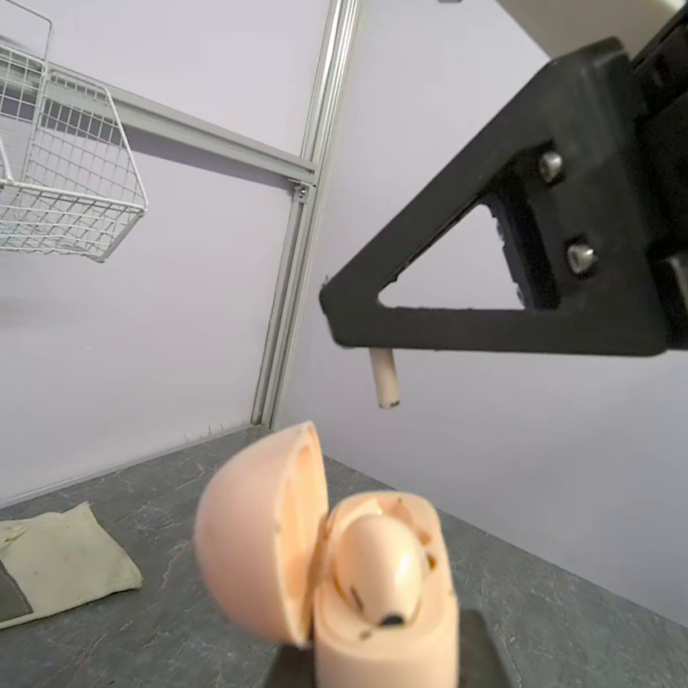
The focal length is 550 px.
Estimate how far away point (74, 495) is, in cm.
58.9
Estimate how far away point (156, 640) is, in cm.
43.3
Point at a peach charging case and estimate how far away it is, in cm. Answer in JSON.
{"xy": [267, 522], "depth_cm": 7.6}
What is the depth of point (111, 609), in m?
0.450
